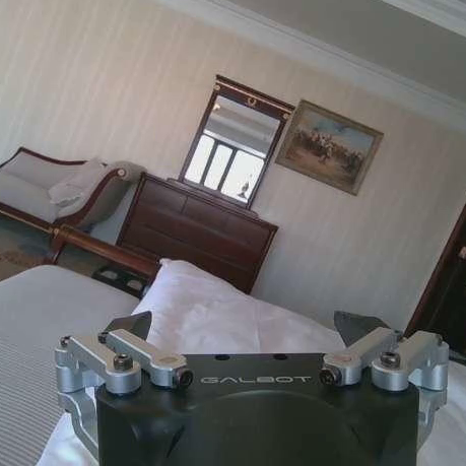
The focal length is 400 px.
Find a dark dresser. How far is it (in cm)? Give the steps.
Position in the image: (176, 221)
Endpoints: (131, 207), (264, 258)
Apparent span = sqrt((264 - 131)^2 + (258 - 207)^2) = 142 px
Real span ≈ 113.1 cm
Depth = focal length * real span / apparent span = 400 * 113.1 / 142 = 318.6 cm
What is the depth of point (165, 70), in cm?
352.0
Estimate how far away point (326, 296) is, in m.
3.699
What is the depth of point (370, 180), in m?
3.605
